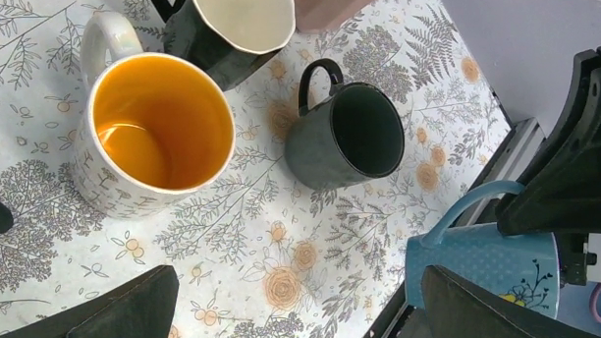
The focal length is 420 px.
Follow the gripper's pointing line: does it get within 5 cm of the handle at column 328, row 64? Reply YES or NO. NO.
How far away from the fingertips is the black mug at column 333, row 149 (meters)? The fingertips are 0.228 m from the black mug at column 333, row 149.
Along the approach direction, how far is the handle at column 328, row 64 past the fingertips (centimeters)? Around 27.1 cm to go.
